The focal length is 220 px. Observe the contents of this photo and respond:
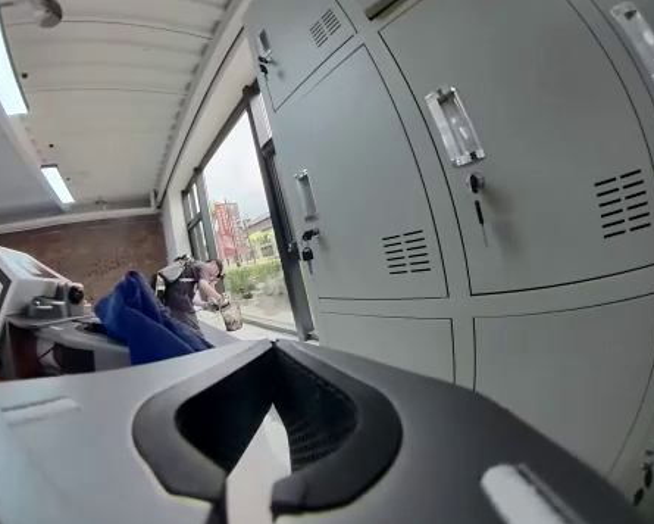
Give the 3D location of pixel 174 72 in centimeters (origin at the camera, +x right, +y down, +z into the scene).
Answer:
(-129.1, -169.5, 125.1)

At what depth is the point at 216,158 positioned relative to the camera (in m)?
2.39

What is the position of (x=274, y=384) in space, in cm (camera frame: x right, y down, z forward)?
(-2.4, 6.1, 10.3)

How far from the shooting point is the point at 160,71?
1163 mm

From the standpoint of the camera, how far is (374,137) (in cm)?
32.5

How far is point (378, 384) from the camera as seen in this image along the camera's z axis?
75mm

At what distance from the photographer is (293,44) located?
360mm

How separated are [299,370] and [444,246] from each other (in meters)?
0.28

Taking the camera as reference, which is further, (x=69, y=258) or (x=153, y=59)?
(x=69, y=258)

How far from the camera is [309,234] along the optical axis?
1.455ft

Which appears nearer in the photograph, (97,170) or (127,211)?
(97,170)

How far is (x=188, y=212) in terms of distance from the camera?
10.838 ft

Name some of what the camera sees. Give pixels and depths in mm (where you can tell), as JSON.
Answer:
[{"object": "cloth", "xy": [147, 315], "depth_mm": 121}, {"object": "lockers", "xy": [509, 152]}]

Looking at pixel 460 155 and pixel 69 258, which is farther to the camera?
pixel 69 258

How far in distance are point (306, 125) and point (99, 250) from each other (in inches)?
193.67

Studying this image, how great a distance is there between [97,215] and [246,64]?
3903mm

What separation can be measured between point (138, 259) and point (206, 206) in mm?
2259

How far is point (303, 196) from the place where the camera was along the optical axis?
453mm
